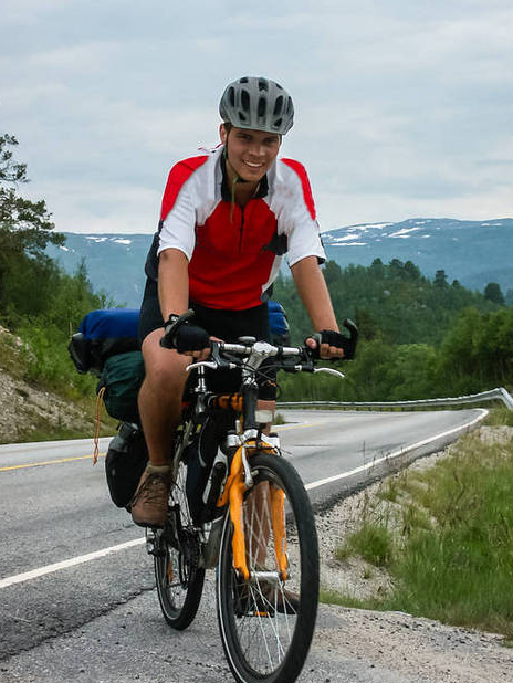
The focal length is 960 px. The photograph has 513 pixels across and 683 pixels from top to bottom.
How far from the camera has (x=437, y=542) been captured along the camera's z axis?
704 centimetres

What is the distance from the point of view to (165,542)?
434 cm

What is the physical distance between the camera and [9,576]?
211 inches

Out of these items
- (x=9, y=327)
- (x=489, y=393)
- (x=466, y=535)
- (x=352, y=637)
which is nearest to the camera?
(x=352, y=637)

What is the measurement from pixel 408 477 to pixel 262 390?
8.45 metres

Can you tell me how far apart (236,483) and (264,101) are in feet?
4.93

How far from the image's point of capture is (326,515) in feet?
29.2

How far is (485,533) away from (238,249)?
4538 mm

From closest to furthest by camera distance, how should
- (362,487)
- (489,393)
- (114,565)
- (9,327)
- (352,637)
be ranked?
1. (352,637)
2. (114,565)
3. (362,487)
4. (9,327)
5. (489,393)

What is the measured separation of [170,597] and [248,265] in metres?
1.53

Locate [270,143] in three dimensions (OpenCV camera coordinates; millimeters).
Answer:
(56, -810, 3878)

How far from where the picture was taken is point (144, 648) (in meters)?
4.03

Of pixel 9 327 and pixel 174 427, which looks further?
pixel 9 327

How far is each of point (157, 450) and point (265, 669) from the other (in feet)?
3.69

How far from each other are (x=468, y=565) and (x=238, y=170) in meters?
3.77

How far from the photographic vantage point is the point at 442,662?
13.4ft

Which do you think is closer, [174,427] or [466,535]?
[174,427]

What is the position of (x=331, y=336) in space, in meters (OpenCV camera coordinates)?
(0.28, -0.02, 3.62)

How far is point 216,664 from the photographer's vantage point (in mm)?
3776

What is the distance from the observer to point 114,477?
4542 millimetres

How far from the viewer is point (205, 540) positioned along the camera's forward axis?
3932 mm

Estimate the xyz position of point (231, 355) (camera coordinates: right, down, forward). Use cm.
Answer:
(-9, 5, 350)
